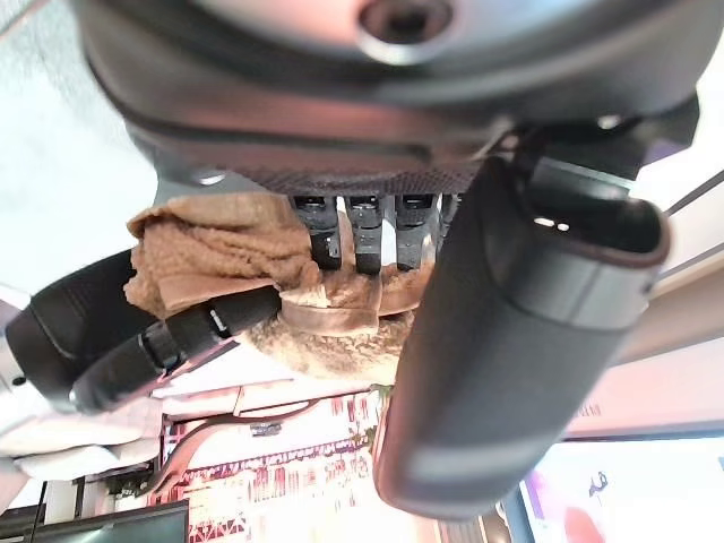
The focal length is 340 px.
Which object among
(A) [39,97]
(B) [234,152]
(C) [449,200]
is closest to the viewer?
(B) [234,152]

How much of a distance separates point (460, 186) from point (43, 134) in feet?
3.095

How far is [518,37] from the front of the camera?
41 mm

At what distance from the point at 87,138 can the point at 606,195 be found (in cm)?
94.2

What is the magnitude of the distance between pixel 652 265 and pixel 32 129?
0.984 meters

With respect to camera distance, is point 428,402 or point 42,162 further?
point 42,162

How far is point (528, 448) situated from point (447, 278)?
0.137 ft

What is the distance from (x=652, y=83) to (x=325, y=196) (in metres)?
0.074

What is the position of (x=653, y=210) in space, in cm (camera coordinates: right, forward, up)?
(4.8, 5.9, 1.3)

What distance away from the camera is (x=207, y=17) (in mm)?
39

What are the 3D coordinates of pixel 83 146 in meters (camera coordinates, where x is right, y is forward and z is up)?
(-0.617, 0.706, 0.292)

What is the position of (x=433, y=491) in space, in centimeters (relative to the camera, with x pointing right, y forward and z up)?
(1.4, 8.8, -5.3)

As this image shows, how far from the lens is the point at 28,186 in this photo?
774 millimetres

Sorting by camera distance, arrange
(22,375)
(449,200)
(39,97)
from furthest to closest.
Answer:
(39,97) → (22,375) → (449,200)

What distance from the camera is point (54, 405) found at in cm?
20.2

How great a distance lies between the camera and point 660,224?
5.8 centimetres

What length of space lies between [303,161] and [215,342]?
13.0 cm

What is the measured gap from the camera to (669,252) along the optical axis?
5.6 cm

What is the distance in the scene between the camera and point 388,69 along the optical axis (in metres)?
0.045

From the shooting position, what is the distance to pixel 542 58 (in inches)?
1.65

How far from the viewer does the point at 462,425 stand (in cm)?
7.2

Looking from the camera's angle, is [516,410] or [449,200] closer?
[516,410]

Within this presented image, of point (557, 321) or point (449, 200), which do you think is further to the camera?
point (449, 200)
